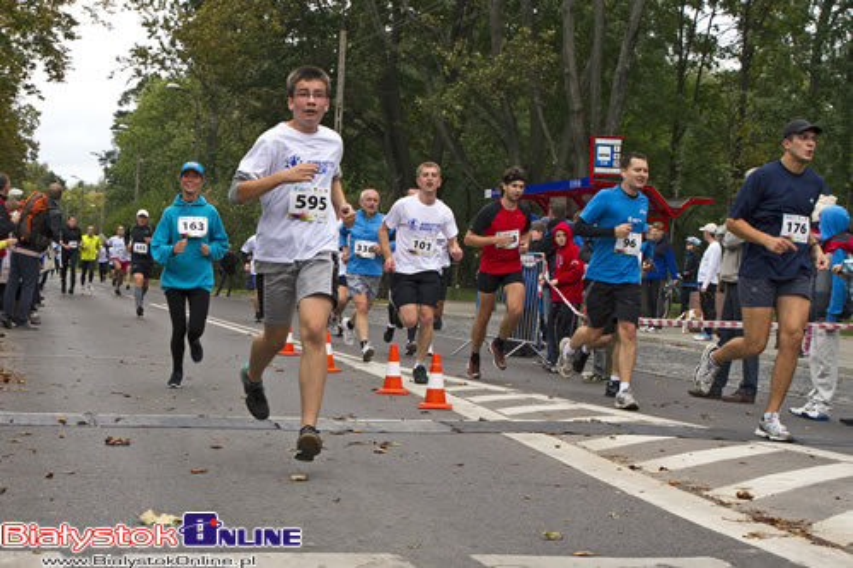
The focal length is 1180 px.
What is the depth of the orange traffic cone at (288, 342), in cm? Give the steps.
Endpoints: (291, 330), (291, 356)
True span ≈ 29.8 cm
Span in the image = 356 − 330 = 26 px
Distance from the camera = focal length × true span / span in the image = 1180 × 29.8 / 26 = 1352.5 cm
